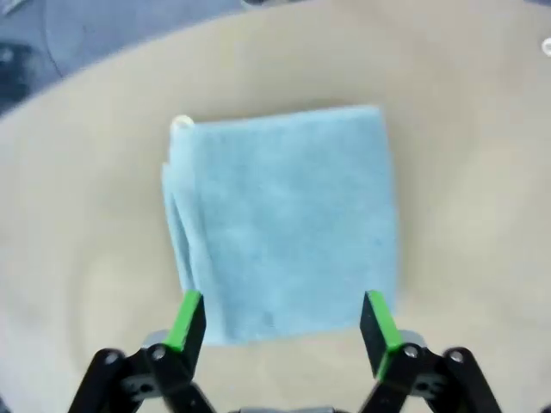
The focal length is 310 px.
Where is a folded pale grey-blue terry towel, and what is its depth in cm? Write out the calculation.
Pixel: (284, 219)
Opposite edges: (170, 238), (396, 212)
Size in the image = √((396 - 170)² + (238 - 212)²) = 227 px
Actual size ≈ 19.4 cm
Depth = focal length · actual size / size in the image = 310 · 19.4 / 227 = 26.5 cm
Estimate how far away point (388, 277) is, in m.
0.256
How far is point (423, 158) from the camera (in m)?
0.240
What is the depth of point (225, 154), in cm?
24.2
